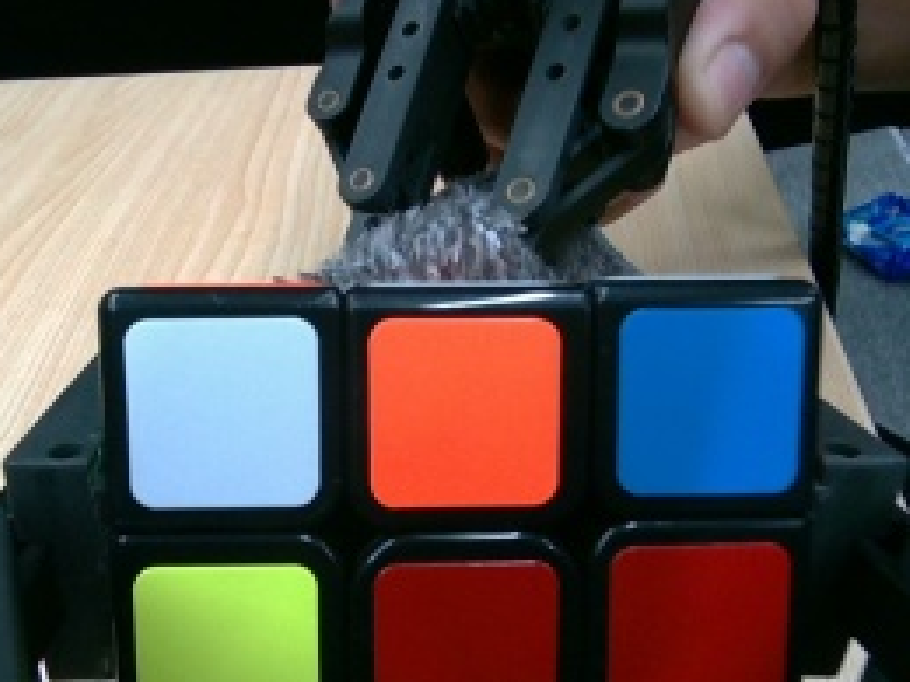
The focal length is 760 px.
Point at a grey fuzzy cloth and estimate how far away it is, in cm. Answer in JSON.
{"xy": [453, 239], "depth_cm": 12.6}
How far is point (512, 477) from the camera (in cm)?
7.0
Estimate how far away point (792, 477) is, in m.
0.070
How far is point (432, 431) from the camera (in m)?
0.069
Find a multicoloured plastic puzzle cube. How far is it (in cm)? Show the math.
Location: (456, 487)
Edge pixels: (117, 549), (803, 549)
Span in pixels = 803 - 117 = 686 px
Physical span: about 6.4 cm
Distance = focal length * physical span / span in pixels = 760 * 6.4 / 686 = 7.1 cm
